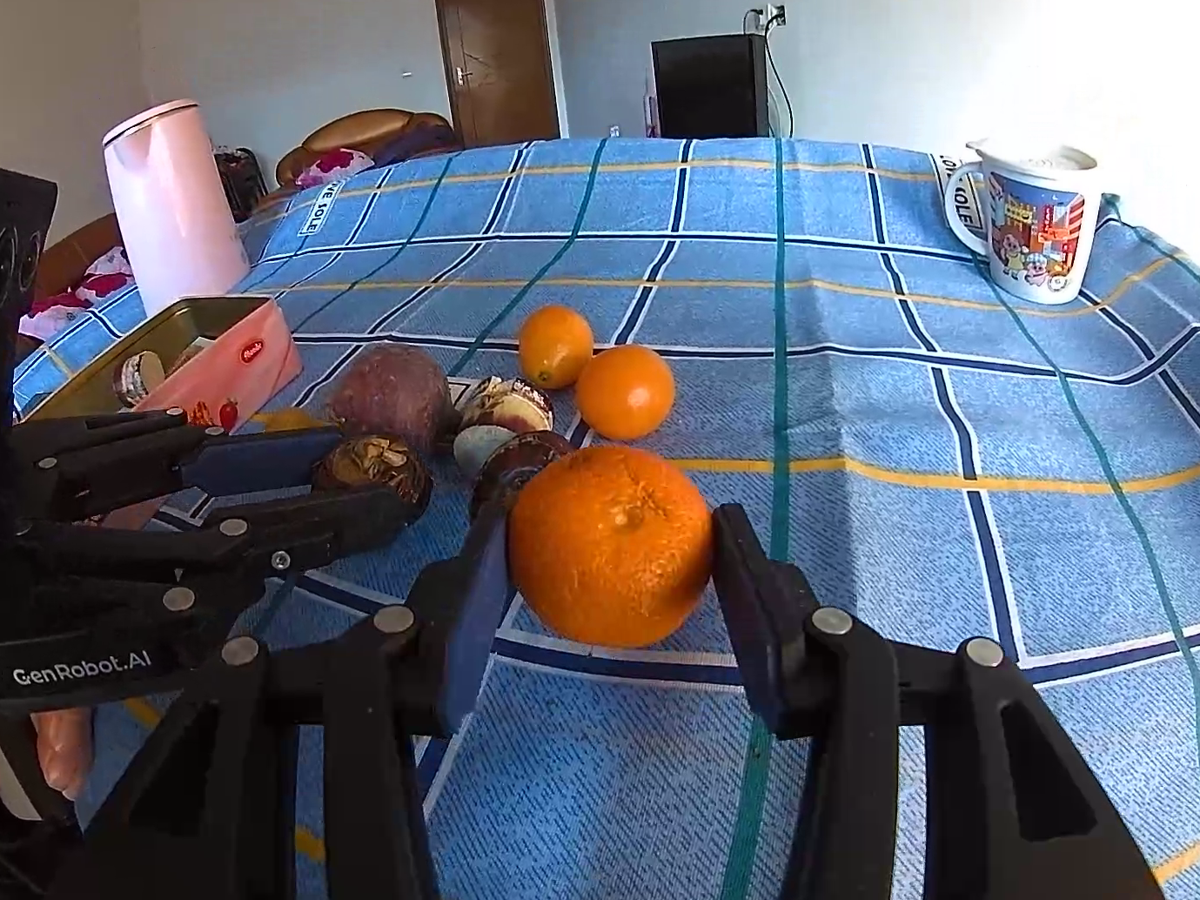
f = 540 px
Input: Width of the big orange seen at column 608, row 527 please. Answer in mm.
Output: 42 mm
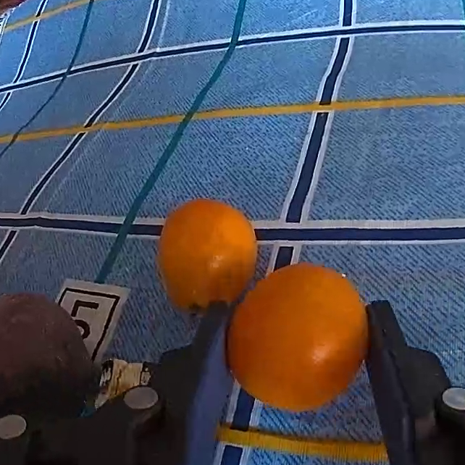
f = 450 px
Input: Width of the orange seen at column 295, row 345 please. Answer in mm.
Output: 35 mm
